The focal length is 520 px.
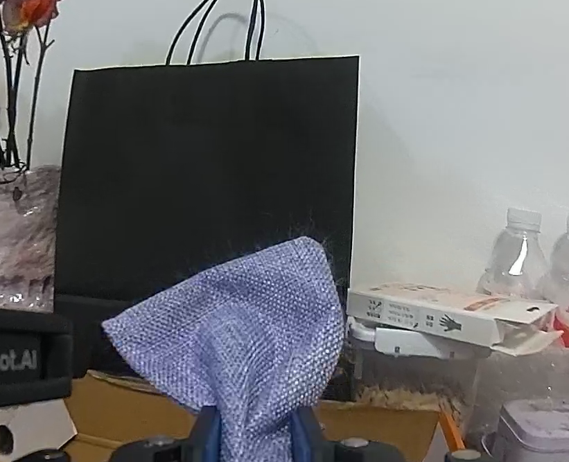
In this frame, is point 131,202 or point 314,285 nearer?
point 314,285

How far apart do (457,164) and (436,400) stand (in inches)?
8.67

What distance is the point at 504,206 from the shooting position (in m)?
0.464

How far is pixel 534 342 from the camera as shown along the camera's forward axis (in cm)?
32.9

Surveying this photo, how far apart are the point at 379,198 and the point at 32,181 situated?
1.052 ft

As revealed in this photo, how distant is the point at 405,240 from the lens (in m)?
0.482

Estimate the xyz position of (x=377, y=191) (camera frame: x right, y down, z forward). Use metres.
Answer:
(0.088, -0.038, 0.483)

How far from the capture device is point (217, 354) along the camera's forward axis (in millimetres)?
163

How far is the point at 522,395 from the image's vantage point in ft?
1.354

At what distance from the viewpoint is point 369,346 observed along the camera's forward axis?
0.378 m

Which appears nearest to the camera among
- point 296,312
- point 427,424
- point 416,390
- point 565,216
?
point 296,312

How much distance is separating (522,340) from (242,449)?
27.5 centimetres

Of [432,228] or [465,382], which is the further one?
[432,228]

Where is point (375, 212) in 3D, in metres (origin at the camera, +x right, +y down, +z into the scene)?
(0.087, -0.018, 0.485)

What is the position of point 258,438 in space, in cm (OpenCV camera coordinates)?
(-0.7, 5.6, 13.1)

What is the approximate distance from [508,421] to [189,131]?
0.347 metres

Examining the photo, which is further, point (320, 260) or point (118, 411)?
point (118, 411)

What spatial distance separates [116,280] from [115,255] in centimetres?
2.1

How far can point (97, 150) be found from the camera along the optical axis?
1.351 feet

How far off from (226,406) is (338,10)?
44.1 cm

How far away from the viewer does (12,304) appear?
16.45 inches

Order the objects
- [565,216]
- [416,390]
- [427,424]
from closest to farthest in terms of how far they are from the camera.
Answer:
[427,424]
[416,390]
[565,216]

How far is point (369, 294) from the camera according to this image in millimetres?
395
